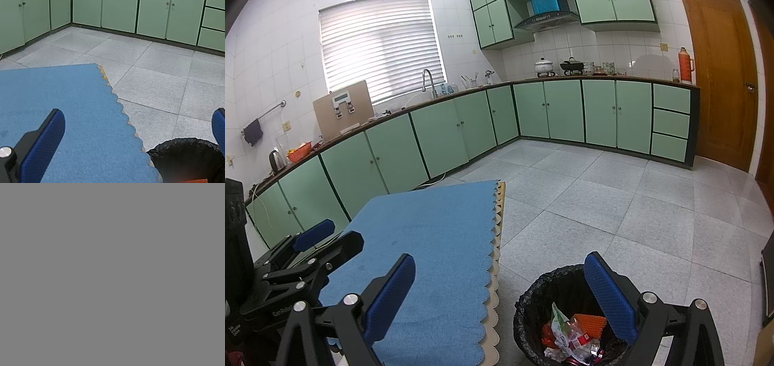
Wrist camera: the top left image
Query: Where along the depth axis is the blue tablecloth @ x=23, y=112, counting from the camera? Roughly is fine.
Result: 44 cm
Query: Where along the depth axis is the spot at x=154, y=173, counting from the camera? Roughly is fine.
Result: 32 cm
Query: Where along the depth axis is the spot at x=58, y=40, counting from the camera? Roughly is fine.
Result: 220 cm
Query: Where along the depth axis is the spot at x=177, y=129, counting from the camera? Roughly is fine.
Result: 112 cm
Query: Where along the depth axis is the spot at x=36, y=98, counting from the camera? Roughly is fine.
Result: 49 cm
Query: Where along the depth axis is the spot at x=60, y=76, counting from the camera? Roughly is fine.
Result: 58 cm
